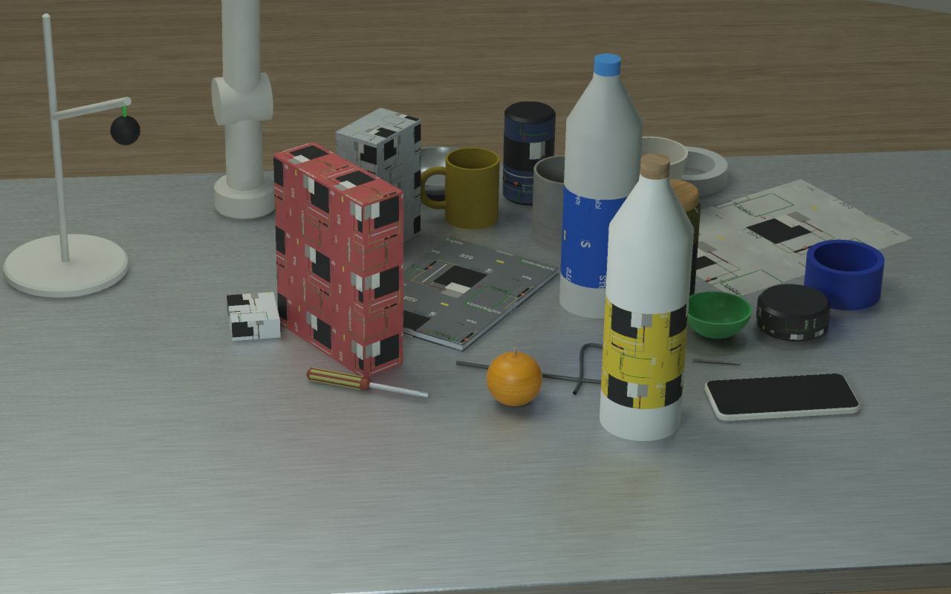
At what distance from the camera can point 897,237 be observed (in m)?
2.816

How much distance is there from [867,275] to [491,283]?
44.7cm

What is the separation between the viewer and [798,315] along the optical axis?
2556mm

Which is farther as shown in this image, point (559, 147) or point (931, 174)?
point (559, 147)

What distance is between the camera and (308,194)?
8.053 ft

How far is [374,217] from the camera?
239.6 centimetres

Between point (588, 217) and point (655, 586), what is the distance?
0.548 m

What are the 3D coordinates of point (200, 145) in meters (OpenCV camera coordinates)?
(-0.616, -0.340, 4.967)

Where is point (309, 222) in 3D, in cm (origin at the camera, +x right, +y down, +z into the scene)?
(-18.5, -8.3, 247.1)

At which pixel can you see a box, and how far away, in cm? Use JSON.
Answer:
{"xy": [253, 316], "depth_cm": 255.1}

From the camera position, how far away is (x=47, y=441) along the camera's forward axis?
7.725ft

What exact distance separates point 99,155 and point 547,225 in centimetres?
235.4

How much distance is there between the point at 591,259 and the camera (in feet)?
8.461

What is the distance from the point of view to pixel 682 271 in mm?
2293

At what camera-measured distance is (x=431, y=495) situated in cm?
227.4

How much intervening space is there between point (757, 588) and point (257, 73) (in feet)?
3.218

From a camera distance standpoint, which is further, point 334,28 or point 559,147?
point 334,28

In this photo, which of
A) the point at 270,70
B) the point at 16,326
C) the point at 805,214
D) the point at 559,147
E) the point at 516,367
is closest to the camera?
the point at 516,367
